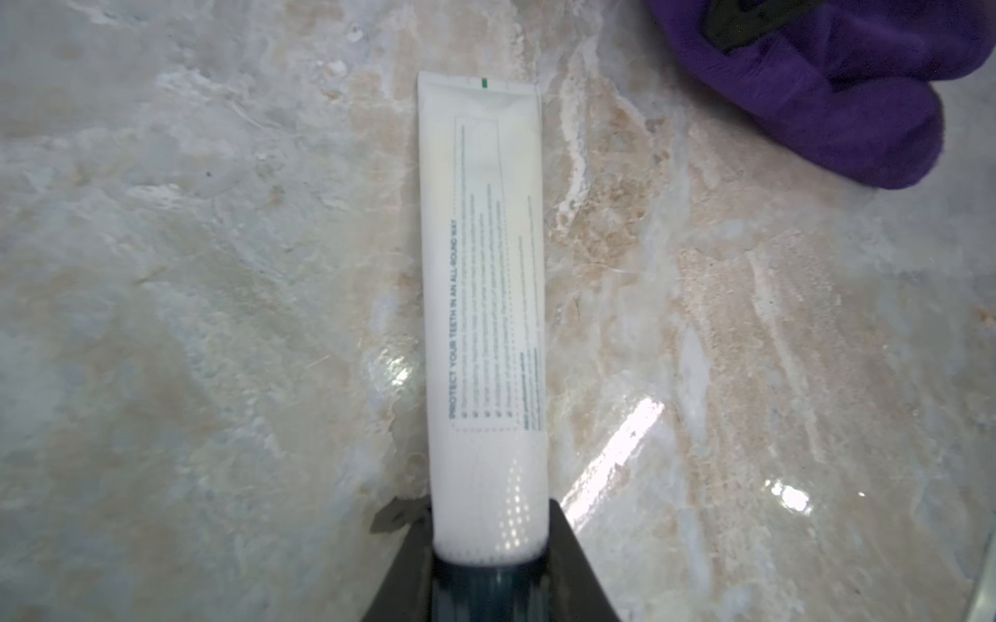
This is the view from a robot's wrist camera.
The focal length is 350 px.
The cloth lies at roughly 6 in from the camera.
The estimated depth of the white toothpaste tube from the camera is 4 in.
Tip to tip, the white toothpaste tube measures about 6 in.
